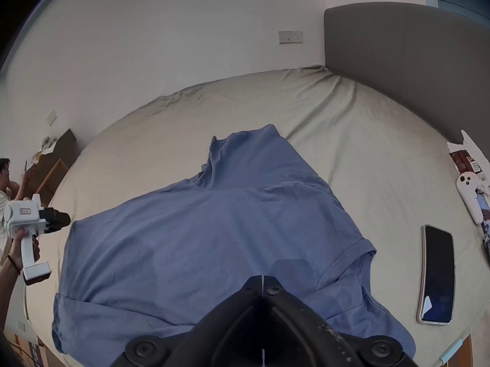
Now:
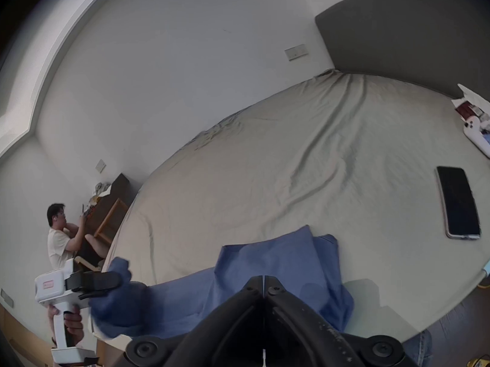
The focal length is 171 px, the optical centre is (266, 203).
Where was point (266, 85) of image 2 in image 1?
[245, 62]
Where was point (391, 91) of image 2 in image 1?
[383, 109]
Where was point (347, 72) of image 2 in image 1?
[338, 73]
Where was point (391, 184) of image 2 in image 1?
[368, 234]
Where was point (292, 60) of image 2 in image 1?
[282, 44]
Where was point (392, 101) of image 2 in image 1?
[384, 121]
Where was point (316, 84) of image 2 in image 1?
[300, 75]
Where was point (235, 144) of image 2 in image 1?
[186, 120]
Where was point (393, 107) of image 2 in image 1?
[384, 128]
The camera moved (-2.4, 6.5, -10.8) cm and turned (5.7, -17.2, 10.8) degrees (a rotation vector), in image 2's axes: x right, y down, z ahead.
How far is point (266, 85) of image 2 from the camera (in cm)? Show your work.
Match in image 1: (245, 62)
Lens distortion: too large to triangulate
Estimated depth ≈ 113.1 cm
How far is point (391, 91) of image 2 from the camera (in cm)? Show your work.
Match in image 1: (383, 109)
Lens distortion: too large to triangulate
Estimated depth ≈ 47.7 cm
